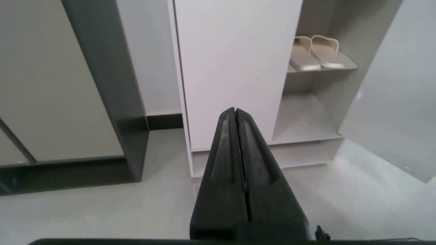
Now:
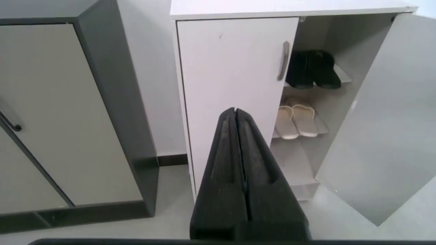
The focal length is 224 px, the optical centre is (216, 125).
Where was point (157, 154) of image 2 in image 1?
[146, 113]
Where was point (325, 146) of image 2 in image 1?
[352, 86]
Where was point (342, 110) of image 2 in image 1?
[379, 27]
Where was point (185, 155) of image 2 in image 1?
[180, 116]
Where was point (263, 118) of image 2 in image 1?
[279, 23]
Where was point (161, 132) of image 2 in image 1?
[151, 83]
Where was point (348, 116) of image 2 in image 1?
[390, 28]
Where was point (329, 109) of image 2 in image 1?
[359, 35]
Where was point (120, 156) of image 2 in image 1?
[87, 78]
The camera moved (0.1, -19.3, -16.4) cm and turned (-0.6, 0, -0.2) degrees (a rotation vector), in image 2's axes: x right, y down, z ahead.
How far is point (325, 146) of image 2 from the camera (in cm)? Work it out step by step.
Match in image 1: (352, 86)
Lens distortion: small
Without the rotation = (352, 86) rotated by (0.6, 0, 0.2) degrees = (352, 84)
Disparity in y = 84 - 146 = -62 px
Pixels from centre = 84 - 125 = -41 px
Depth = (focal length · move down - pixels from centre · move ahead) / disparity = (224 · (-19.3) - (-41) · (-16.4)) / (-62) = (-4323.2 - 672.4) / (-62) = -4995.6 / (-62) = 80.6 cm
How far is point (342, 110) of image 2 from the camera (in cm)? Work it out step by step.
Match in image 1: (379, 27)
Lens distortion: small
Without the rotation = (379, 27) rotated by (0.6, 0, 0.2) degrees = (380, 25)
Disparity in y = 25 - 110 = -85 px
Pixels from centre = 25 - 125 = -100 px
Depth = (focal length · move down - pixels from centre · move ahead) / disparity = (224 · (-19.3) - (-100) · (-16.4)) / (-85) = (-4323.2 - 1640) / (-85) = -5963.2 / (-85) = 70.2 cm
